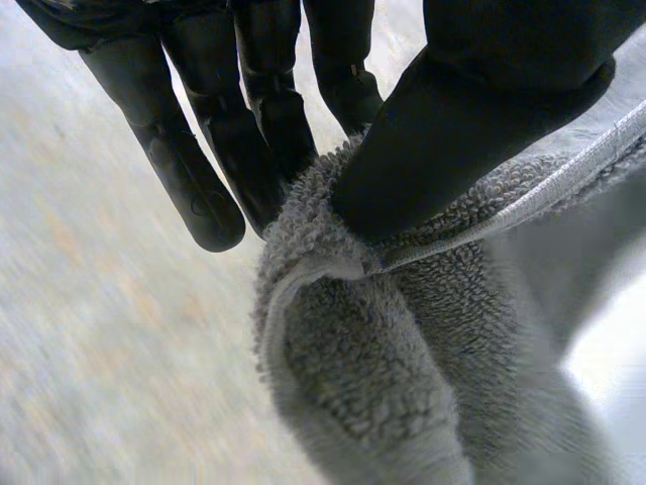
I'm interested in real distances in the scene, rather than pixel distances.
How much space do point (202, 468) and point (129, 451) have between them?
100 mm

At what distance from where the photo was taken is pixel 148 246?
1.911ft

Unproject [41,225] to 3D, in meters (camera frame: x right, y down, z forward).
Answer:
(-0.405, -0.029, 0.564)

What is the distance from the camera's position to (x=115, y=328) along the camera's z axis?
556 millimetres

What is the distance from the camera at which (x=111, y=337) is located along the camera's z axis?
553mm

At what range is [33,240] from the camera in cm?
55.9

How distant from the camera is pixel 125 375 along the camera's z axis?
0.547 m

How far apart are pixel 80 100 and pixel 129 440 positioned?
0.506 m

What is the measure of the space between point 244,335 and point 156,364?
0.127 meters

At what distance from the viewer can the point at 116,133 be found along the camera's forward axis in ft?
1.985

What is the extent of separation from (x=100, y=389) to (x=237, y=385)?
185 millimetres

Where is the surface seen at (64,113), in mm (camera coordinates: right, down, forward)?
(-396, -201, 598)

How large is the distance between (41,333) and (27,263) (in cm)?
10.2

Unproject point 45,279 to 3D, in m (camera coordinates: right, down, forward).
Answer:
(-0.391, 0.047, 0.552)

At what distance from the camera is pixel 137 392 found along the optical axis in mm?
546

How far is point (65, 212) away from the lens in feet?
1.883

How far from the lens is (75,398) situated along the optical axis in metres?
0.532

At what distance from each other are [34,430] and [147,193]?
35.2 cm
